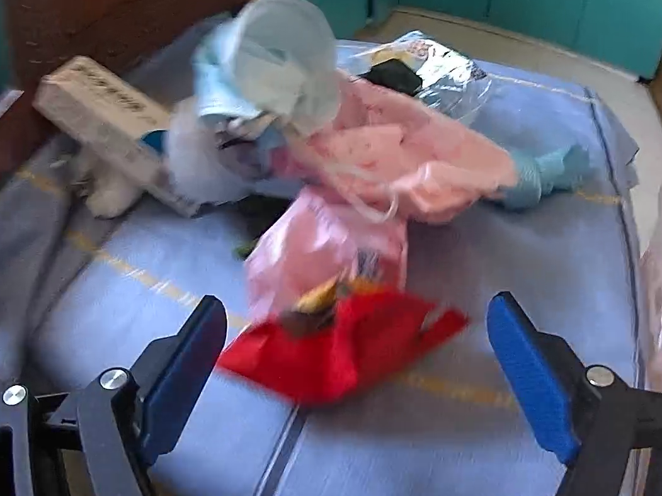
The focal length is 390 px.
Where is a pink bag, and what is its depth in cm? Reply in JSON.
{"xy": [319, 240], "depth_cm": 14.6}
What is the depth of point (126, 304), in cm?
18.5
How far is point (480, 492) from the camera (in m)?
0.120
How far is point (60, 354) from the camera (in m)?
0.158
